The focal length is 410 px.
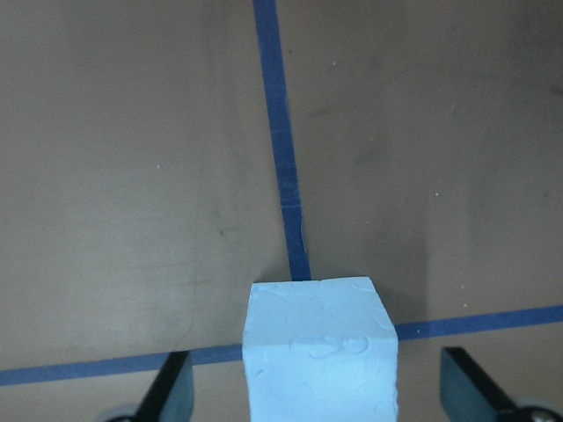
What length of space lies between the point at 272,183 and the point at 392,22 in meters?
0.089

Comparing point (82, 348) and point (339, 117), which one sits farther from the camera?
point (82, 348)

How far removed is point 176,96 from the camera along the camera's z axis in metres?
0.186

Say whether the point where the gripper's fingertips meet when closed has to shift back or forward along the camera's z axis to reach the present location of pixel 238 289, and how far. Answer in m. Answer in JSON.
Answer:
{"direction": "forward", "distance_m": 0.050}

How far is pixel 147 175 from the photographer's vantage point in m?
0.195

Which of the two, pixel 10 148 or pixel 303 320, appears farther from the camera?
pixel 10 148

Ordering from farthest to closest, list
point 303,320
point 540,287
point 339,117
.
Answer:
point 540,287
point 339,117
point 303,320

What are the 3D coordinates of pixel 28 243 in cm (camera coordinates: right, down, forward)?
(-13.0, 1.8, 20.4)

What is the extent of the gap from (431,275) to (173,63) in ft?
0.529

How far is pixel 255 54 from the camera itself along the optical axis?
0.181 m

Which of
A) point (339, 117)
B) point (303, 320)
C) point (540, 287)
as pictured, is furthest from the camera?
point (540, 287)

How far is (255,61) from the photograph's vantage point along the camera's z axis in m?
0.182

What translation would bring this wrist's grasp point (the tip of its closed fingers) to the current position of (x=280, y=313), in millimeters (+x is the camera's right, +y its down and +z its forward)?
(-14, -15, 14)

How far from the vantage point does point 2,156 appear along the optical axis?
193 millimetres

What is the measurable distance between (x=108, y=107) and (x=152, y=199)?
46 millimetres

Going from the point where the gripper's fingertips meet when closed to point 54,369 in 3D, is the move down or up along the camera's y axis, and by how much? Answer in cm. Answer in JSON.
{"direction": "down", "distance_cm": 2.9}

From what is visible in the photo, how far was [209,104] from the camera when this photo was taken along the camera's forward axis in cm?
18.7

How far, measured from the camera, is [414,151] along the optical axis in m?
0.192

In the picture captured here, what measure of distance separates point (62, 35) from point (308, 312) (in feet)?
0.535

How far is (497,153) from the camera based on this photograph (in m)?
0.192

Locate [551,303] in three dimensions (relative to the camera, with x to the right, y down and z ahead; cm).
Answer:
(13.8, 5.0, 21.2)

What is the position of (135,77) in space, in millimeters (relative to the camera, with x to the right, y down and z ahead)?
(-69, -59, 184)

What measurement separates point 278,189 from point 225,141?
34 millimetres

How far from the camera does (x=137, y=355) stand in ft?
0.721

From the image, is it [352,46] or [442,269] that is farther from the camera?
[442,269]

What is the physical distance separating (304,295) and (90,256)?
4.35 inches

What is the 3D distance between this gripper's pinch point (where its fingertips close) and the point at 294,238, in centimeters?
6.3
